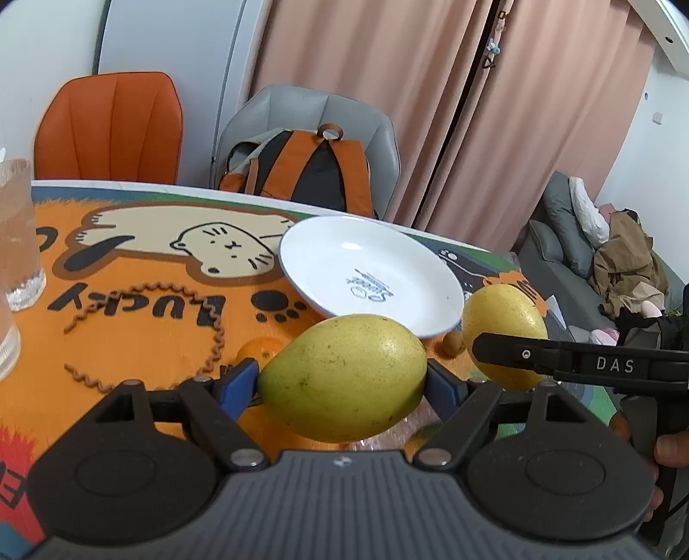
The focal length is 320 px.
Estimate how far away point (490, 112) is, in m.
1.347
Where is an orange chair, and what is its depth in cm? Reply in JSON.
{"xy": [110, 125], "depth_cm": 67.8}
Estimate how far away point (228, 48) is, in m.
0.736
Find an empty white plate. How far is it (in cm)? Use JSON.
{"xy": [370, 267], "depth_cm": 38.9}
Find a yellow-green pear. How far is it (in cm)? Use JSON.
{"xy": [344, 379], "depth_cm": 11.6}
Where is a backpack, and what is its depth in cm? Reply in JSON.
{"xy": [310, 168], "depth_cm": 70.0}
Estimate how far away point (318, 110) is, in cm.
78.7
